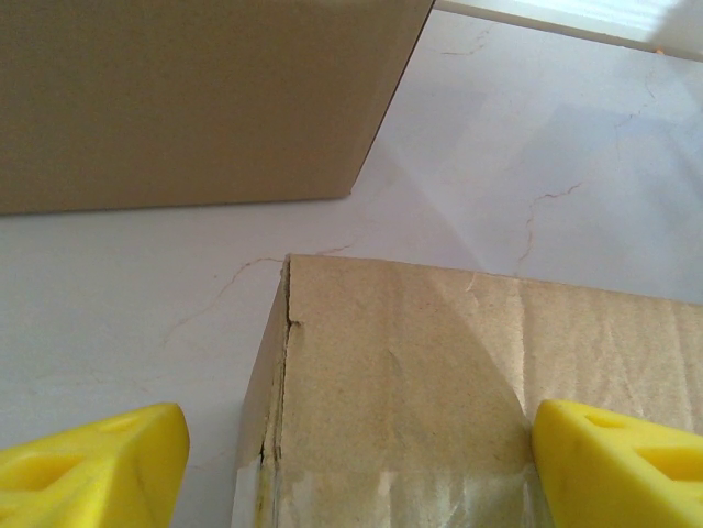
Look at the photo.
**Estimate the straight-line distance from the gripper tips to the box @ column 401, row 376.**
approx. 1.5 cm

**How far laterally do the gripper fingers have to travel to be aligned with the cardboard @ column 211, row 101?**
6.6 cm to the left

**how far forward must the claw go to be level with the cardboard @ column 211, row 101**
approx. 13.8 cm

